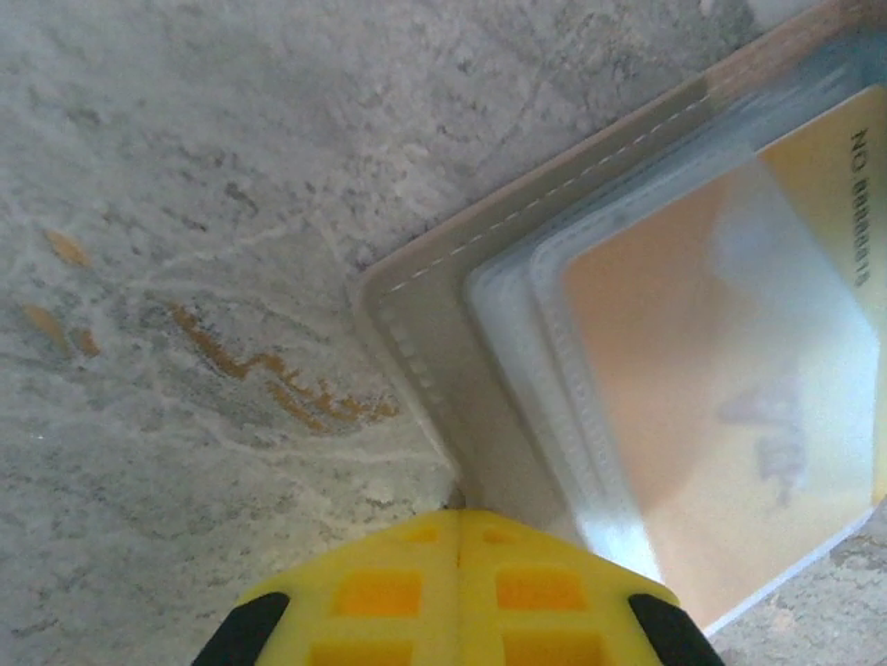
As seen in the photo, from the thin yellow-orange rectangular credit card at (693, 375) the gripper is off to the left.
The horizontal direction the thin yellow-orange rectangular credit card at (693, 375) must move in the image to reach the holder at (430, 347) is left.
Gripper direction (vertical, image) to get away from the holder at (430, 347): down.
